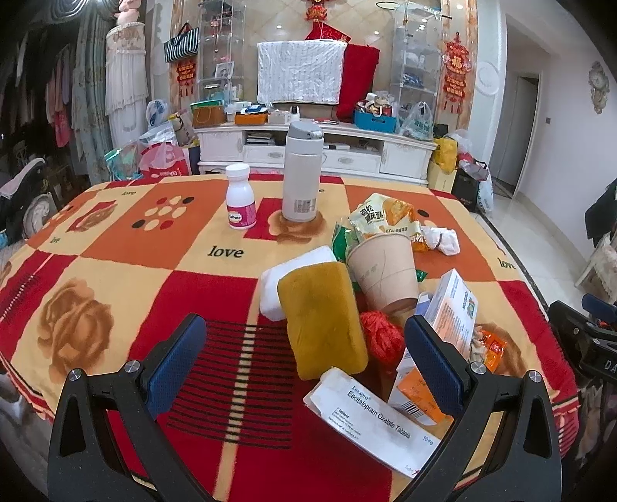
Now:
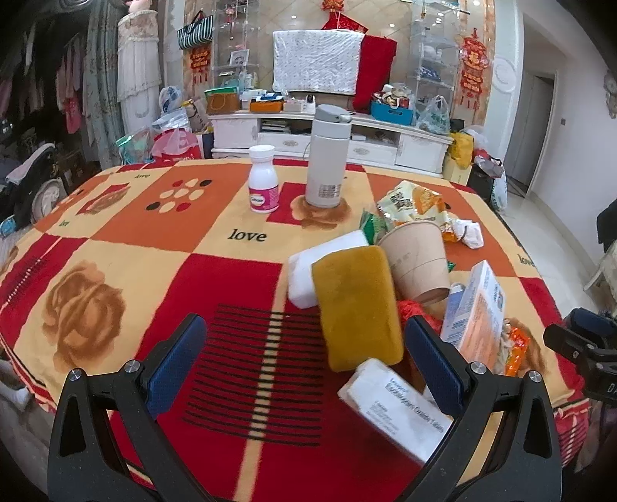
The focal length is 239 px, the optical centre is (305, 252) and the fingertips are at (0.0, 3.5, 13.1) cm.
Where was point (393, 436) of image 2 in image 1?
[356, 440]
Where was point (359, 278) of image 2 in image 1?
[320, 292]
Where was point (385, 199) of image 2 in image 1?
[355, 213]
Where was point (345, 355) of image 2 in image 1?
[311, 364]
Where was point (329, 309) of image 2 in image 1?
[294, 322]
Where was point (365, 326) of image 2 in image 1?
[328, 337]
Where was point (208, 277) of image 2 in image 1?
[188, 293]
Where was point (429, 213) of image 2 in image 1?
[400, 224]
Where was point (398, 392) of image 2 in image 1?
[360, 399]
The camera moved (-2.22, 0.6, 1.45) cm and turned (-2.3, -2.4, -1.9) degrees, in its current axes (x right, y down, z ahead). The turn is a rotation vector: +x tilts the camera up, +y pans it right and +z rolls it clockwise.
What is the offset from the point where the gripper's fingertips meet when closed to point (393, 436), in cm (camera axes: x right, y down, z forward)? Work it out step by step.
Same point in image 1: (356, 440)
Lens distortion: too large to triangulate
Depth by eye ≈ 11.8 cm
Right of the camera ≈ 6.0 cm
Down from the camera ≈ 12.5 cm
From the fingertips = (right, down, depth) - fingertips = (6.0, 12.5, 11.8) - (0.0, 3.5, 13.1) = (6.0, 9.0, -1.3) cm
Is that point where the fingertips would close? no
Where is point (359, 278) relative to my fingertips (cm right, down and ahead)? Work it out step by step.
Same point in image 1: (320, 292)
Lens distortion: small
Corrected for the turn = (320, 292) rotated by (2.3, 2.4, 1.9) degrees = (329, 283)
Disparity in x = 329 - 359 = -30 px
Pixels from centre = 329 - 305 = 24 px
Depth = (focal length · move right - pixels from centre · move ahead) / disparity = (239 · (-2.22) - 24 · 1.45) / (-30) = (-530.58 - 34.8) / (-30) = -565.38 / (-30) = 18.8 cm
Right of the camera = (x - centre x) · depth / focal length = (359 - 305) · 18.8 / 239 = 4.2 cm
Down from the camera = (y - centre y) · depth / focal length = (278 - 252) · 18.8 / 239 = 2.0 cm
From the fingertips = (right, down, depth) - fingertips = (4.2, 2.0, 18.8) - (0.0, 3.5, 13.1) = (4.2, -1.5, 5.7) cm
Is that point where the fingertips would close? no
